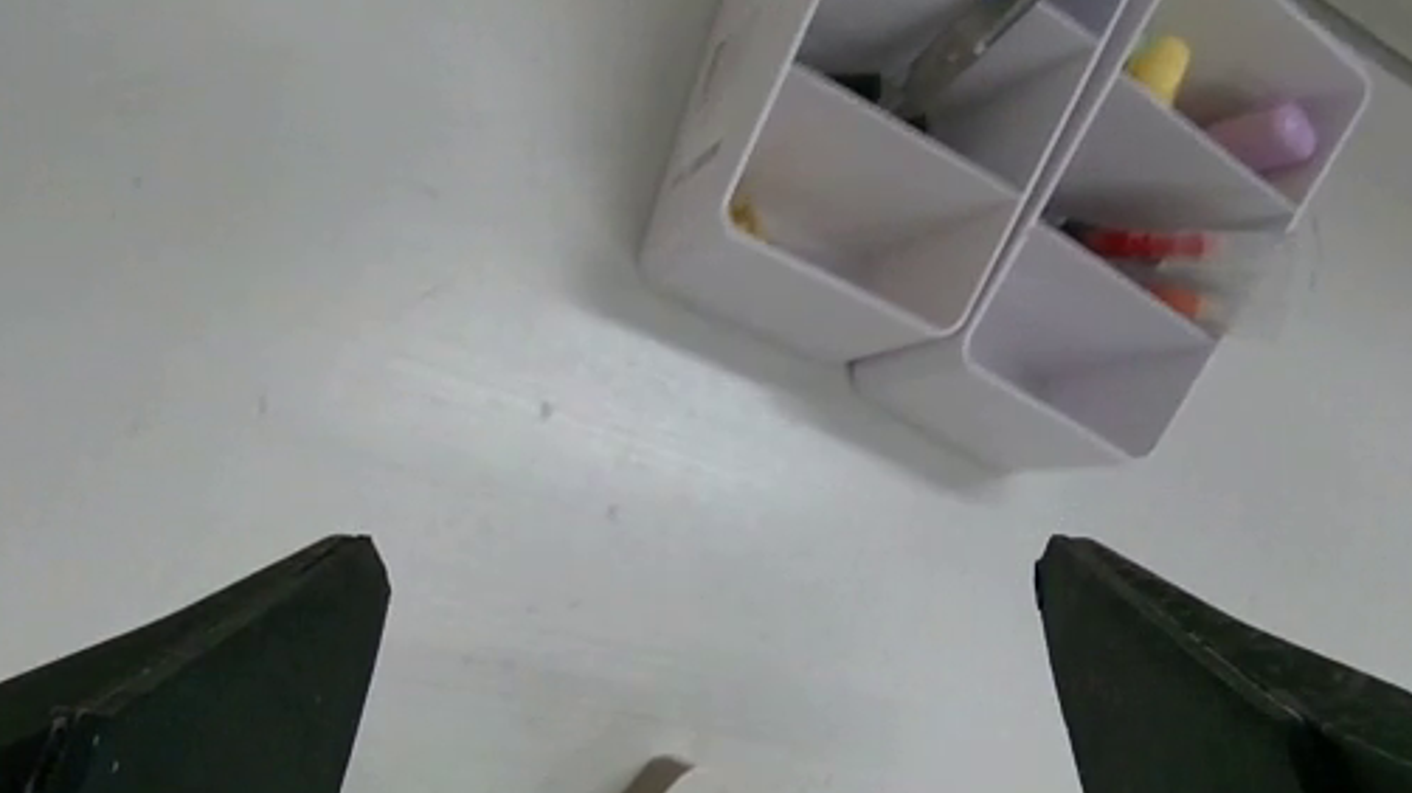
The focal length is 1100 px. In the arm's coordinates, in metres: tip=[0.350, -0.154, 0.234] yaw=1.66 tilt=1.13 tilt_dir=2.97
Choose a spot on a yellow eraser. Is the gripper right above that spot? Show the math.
Yellow eraser: at (1160, 60)
Spot straight below the gripper: (398, 602)
Error right in the picture ≈ 0.213 m
Error up in the picture ≈ 0.176 m
Picture right, in the arm's axes = (cos(yaw), sin(yaw)) = (cos(1.66), sin(1.66)) = (-0.089, 0.996)
Picture up, in the arm's axes = (-sin(yaw), cos(yaw)) = (-0.996, -0.089)
Move = error right × picture right + error up × picture up = 0.213 × (-0.089, 0.996) + 0.176 × (-0.996, -0.089) = (-0.194, 0.196) m
Target = tip + move = (0.350, -0.154) + (-0.194, 0.196) = (0.156, 0.042) m
Distance to move = √((-0.194)² + 0.196²) = 0.276 m
Lined up (within 0.02 m)? 0.276 ≥ 0.02, so no
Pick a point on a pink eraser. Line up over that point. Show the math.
Pink eraser: at (1272, 142)
Spot straight below the gripper: (398, 602)
Error right in the picture ≈ 0.270 m
Error up in the picture ≈ 0.160 m
Picture right, in the arm's axes = (cos(yaw), sin(yaw)) = (cos(1.66), sin(1.66)) = (-0.089, 0.996)
Picture up, in the arm's axes = (-sin(yaw), cos(yaw)) = (-0.996, -0.089)
Move = error right × picture right + error up × picture up = 0.270 × (-0.089, 0.996) + 0.160 × (-0.996, -0.089) = (-0.183, 0.255) m
Target = tip + move = (0.350, -0.154) + (-0.183, 0.255) = (0.167, 0.101) m
Distance to move = √((-0.183)² + 0.255²) = 0.314 m
Lined up already (within 0.02 m)? 0.314 ≥ 0.02, so no
